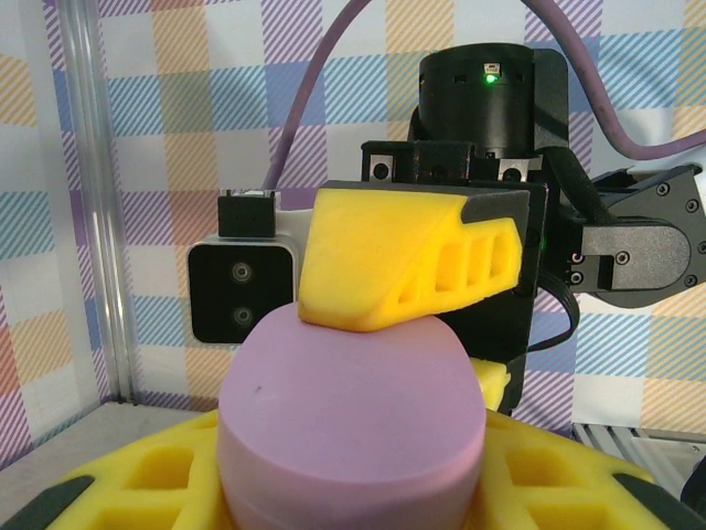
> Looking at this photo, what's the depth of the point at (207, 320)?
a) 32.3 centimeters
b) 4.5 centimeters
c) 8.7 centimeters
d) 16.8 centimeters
d
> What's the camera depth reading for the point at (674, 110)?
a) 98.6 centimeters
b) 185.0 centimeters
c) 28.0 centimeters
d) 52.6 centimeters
d
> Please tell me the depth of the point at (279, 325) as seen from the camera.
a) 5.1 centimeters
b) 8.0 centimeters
b
